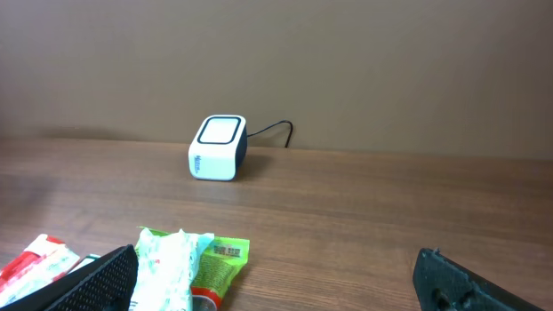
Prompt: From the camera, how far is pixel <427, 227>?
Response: 15.1 inches.

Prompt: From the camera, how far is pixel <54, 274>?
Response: 11.3 inches.

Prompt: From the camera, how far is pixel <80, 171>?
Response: 23.0 inches.

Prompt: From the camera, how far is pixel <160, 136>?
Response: 28.2 inches.

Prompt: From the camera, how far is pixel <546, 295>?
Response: 11.3 inches.

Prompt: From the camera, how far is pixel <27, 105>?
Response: 30.1 inches.

